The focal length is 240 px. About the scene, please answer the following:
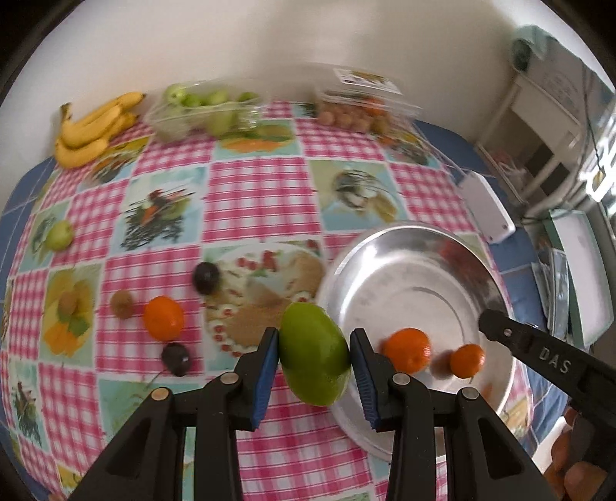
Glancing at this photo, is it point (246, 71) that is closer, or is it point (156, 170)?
point (156, 170)

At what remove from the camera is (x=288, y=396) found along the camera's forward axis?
0.169m

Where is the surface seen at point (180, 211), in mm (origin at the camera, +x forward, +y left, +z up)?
(226, 145, 65)

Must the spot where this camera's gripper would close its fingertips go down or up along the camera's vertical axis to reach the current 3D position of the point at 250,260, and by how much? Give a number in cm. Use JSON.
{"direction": "up", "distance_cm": 4.4}

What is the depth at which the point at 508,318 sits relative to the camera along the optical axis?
12.4 centimetres

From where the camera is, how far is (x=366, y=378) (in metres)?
0.086

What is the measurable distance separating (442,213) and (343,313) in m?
0.214

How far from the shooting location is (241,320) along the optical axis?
191 mm

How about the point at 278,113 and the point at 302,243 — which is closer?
the point at 302,243

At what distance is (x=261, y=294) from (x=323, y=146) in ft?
0.746

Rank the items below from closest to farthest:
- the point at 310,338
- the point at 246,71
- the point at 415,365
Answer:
the point at 310,338 → the point at 415,365 → the point at 246,71

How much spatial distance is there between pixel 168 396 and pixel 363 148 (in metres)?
0.361

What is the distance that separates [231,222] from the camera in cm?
23.0

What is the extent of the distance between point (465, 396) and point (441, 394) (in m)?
0.011

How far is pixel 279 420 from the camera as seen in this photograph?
0.159 meters

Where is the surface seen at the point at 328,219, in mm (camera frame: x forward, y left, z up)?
(250, -17, 56)

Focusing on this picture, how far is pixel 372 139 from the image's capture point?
1.119ft

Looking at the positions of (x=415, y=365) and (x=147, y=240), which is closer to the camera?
(x=415, y=365)

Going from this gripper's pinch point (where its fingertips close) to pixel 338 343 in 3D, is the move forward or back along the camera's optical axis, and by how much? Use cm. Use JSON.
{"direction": "back", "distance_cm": 2.2}

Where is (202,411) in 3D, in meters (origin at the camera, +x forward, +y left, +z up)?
(0.060, 0.035, -0.044)

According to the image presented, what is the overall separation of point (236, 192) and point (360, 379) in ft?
0.758

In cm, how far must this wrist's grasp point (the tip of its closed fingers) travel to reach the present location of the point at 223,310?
9.7

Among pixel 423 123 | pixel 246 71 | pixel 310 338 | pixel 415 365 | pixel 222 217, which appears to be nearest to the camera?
pixel 310 338

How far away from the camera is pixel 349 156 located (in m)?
0.301

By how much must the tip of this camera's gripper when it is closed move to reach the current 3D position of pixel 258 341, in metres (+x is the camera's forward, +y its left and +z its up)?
(0.055, 0.044, -0.023)

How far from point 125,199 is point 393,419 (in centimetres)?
33.9

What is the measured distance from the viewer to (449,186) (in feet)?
1.055
